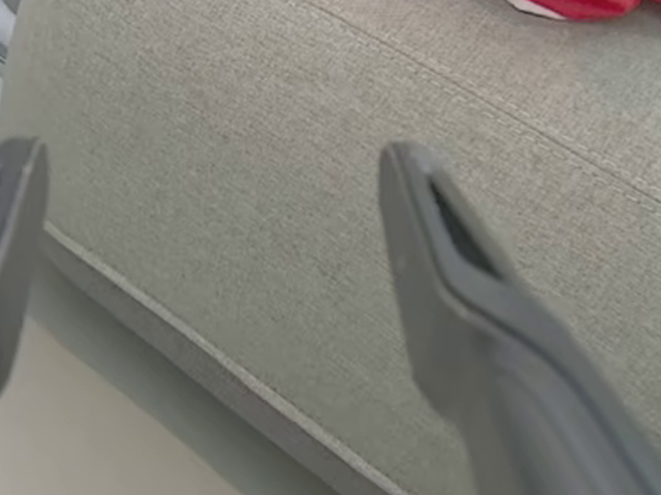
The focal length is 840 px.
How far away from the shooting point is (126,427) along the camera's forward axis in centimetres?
57.6

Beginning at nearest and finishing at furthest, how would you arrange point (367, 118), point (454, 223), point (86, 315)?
point (454, 223)
point (367, 118)
point (86, 315)

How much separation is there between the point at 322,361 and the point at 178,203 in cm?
11.8

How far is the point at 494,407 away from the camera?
8.5 centimetres

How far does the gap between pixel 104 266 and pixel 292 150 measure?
0.173 meters

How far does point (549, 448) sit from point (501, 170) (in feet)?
1.015

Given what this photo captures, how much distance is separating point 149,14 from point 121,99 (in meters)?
0.051

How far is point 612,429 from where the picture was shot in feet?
0.257

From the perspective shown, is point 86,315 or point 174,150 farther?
point 86,315

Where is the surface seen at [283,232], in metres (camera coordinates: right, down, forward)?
(-0.023, -0.010, 0.424)

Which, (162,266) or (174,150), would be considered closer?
(174,150)

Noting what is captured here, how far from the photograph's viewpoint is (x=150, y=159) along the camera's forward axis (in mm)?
442

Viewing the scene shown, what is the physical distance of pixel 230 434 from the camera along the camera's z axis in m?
0.603

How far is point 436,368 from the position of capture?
9.7 centimetres

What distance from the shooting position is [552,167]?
1.230 ft

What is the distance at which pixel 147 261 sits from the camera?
0.485 meters

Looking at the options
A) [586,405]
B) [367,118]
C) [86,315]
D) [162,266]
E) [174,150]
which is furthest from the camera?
[86,315]

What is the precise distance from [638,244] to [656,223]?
1.2 centimetres

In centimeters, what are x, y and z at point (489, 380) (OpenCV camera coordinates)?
(1.6, 1.3, 8.6)

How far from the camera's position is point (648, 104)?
387 mm

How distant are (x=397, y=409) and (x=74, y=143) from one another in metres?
0.236

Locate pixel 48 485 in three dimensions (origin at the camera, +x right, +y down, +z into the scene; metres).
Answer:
(-0.182, 0.156, 0.525)
